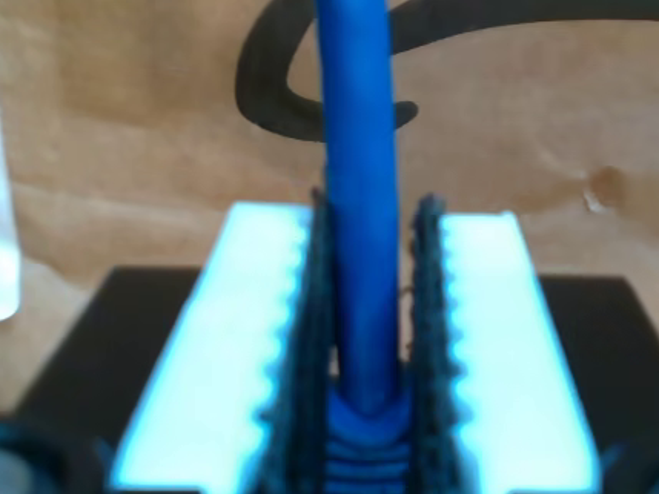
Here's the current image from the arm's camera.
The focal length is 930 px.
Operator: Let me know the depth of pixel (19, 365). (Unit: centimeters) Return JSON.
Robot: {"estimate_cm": 32.1}
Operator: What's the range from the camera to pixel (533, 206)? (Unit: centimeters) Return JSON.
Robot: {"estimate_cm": 28.4}
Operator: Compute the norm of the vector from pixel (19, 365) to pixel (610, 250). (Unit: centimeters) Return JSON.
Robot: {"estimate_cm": 19.7}
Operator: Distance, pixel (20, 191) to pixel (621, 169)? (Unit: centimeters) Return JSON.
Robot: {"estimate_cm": 18.2}
